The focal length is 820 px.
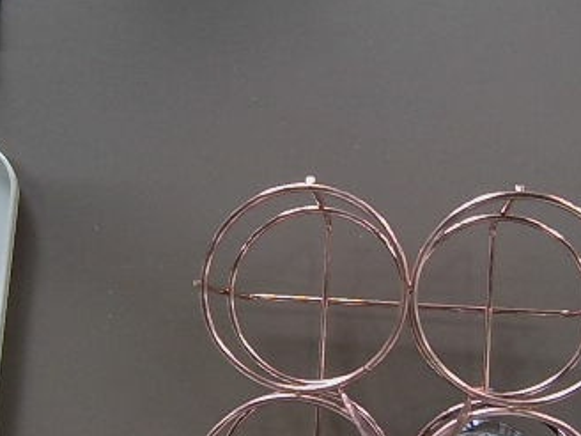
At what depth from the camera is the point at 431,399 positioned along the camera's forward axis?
441 mm

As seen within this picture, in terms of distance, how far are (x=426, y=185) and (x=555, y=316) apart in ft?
0.335

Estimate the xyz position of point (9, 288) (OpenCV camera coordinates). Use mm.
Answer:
(-163, 41, 481)

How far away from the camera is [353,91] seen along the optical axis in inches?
19.24

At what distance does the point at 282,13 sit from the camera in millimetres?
505

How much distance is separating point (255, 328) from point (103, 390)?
0.093m

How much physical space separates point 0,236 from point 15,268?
0.021 metres

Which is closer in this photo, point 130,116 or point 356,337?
point 356,337

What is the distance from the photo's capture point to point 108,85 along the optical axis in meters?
0.505

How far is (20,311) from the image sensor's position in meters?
0.478

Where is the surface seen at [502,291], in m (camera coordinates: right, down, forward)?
(0.117, 0.041, 0.452)

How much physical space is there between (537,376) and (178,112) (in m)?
0.256

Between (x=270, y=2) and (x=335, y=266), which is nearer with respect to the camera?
(x=335, y=266)

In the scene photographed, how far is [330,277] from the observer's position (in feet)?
1.521

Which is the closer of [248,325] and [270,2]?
[248,325]

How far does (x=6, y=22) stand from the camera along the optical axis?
52.2 centimetres

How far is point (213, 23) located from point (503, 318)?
244 millimetres

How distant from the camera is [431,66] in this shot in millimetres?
487

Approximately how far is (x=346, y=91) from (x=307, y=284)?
116mm

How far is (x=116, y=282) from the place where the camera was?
0.476 metres

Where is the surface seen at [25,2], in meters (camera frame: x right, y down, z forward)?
(-0.163, -0.132, 0.524)
